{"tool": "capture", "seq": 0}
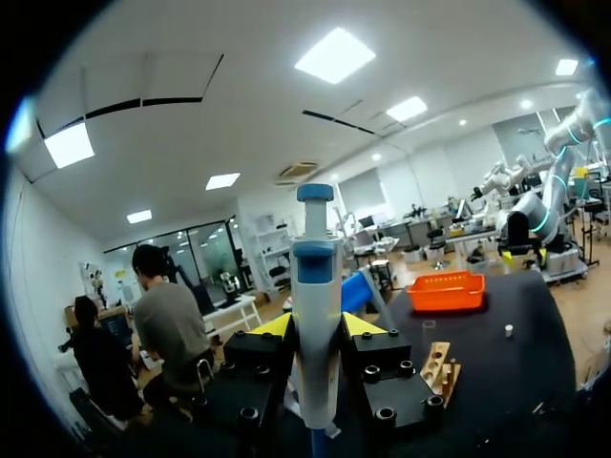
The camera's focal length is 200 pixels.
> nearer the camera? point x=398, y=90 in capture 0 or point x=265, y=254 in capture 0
Point x=398, y=90 in capture 0.
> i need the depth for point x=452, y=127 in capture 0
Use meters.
About 3.20 m.
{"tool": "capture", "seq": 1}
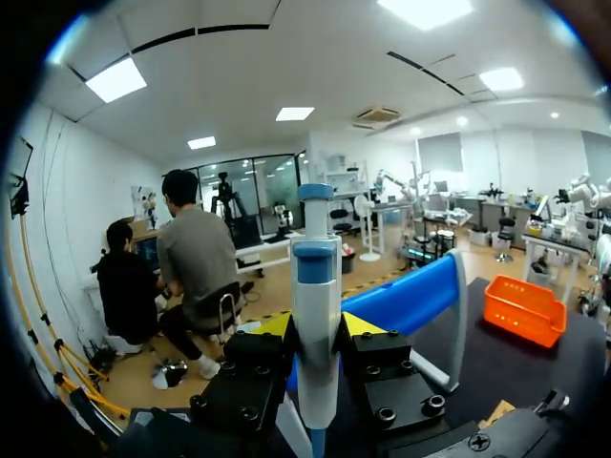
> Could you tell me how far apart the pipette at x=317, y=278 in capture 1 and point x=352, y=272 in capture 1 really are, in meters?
About 2.66 m.
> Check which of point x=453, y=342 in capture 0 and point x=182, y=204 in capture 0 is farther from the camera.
Point x=182, y=204 in capture 0.
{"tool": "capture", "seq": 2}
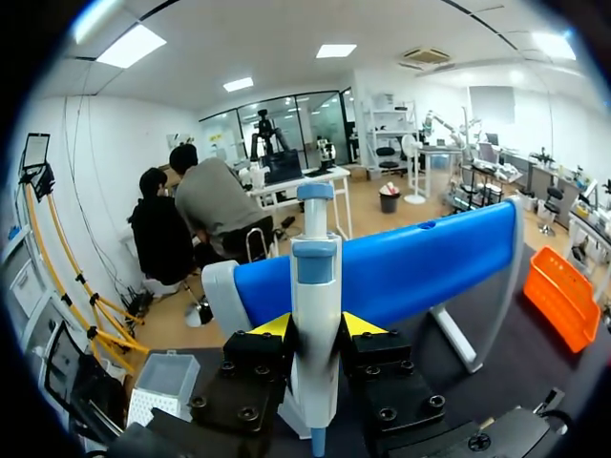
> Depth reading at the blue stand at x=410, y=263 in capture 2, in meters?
About 0.13 m.
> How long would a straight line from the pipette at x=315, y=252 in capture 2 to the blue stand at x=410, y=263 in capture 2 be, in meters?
About 0.08 m.
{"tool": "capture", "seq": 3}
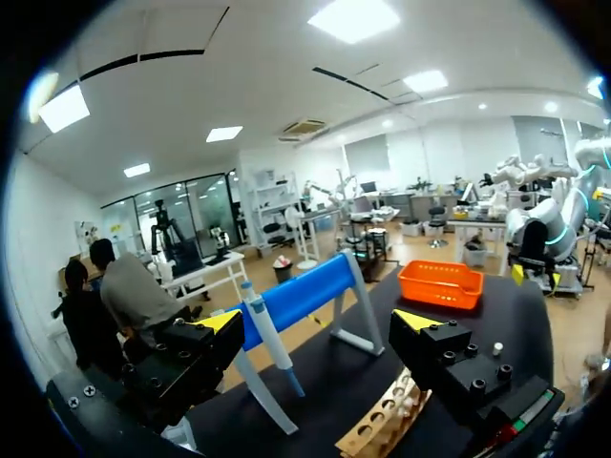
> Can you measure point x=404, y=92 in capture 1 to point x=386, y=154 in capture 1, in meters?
About 2.86 m.
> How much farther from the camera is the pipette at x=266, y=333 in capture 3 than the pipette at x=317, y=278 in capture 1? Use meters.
0.17 m.
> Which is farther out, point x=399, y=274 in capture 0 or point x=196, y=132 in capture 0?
Point x=399, y=274 in capture 0.
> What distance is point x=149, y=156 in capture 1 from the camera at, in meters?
About 3.21 m.
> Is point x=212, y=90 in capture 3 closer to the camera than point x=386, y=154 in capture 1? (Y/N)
Y.
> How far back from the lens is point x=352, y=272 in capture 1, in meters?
About 2.66 m.
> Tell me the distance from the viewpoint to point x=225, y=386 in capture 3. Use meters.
About 1.11 m.
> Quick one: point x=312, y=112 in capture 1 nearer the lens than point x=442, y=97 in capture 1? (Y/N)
N.
